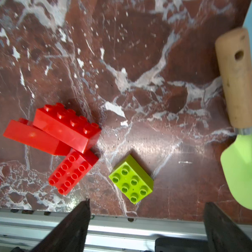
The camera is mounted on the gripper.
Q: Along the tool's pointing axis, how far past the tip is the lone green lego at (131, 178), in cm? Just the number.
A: 6.2
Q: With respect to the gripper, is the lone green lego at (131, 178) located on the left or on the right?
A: left
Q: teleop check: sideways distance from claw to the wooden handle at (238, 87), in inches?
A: right: 3.2
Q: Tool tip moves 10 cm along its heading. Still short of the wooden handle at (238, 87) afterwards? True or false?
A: False
